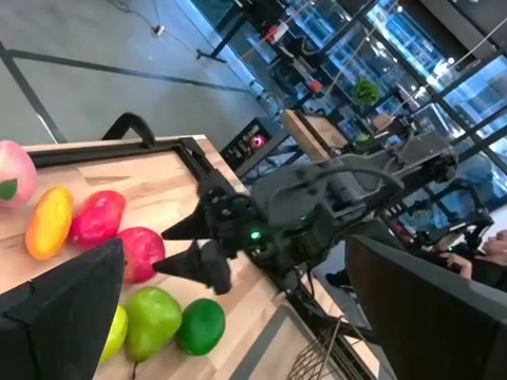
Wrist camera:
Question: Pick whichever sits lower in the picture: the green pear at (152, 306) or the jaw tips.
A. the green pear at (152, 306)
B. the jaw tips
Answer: A

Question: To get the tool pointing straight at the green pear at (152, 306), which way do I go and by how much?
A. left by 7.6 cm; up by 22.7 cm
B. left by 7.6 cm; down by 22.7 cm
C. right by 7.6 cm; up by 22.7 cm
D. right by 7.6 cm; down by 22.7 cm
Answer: B

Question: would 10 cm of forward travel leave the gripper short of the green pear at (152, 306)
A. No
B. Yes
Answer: B

